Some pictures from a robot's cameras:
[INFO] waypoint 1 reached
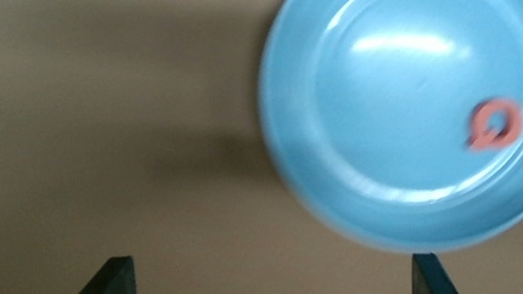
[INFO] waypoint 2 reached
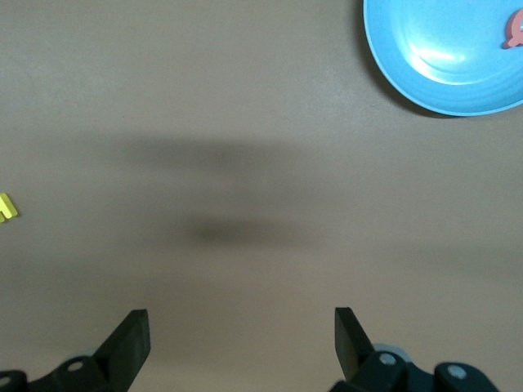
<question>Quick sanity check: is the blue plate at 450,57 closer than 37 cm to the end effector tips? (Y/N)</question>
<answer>Y.</answer>
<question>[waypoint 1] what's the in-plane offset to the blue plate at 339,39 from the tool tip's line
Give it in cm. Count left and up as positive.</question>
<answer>-3.2, 7.5</answer>
